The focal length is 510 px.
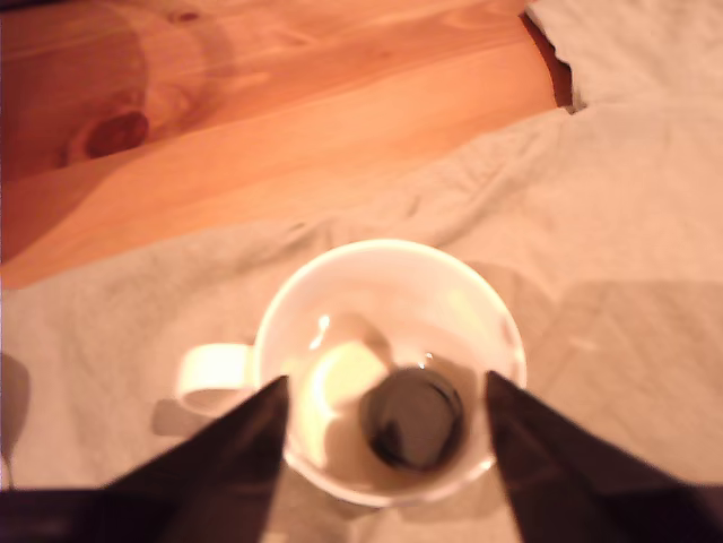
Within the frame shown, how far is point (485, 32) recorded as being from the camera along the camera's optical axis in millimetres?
347

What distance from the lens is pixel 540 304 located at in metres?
0.249

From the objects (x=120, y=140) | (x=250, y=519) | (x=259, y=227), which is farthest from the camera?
(x=120, y=140)

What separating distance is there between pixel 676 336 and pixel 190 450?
238mm

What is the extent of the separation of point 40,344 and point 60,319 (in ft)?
0.042

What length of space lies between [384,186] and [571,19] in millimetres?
192

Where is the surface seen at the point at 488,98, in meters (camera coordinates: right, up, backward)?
(0.077, 0.110, -0.317)

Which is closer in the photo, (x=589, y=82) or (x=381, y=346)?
(x=381, y=346)

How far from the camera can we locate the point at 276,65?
0.319 meters

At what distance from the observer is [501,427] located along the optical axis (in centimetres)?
11.2

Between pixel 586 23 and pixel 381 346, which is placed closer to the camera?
pixel 381 346

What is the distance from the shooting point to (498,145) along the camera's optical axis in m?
0.284

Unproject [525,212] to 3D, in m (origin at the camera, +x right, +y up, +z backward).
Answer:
(0.086, 0.034, -0.272)

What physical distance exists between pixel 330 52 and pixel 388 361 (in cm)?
22.0

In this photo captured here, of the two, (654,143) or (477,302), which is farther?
(654,143)

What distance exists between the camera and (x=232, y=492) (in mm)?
91

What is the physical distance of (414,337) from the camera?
0.615 ft

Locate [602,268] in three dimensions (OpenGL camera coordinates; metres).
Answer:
(0.121, 0.004, -0.260)

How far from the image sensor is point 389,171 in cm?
28.5

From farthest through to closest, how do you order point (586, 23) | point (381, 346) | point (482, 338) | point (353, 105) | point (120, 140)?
point (586, 23) → point (353, 105) → point (120, 140) → point (381, 346) → point (482, 338)

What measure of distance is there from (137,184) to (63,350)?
0.096m

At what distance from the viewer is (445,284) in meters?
0.170

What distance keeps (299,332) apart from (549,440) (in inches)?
3.85
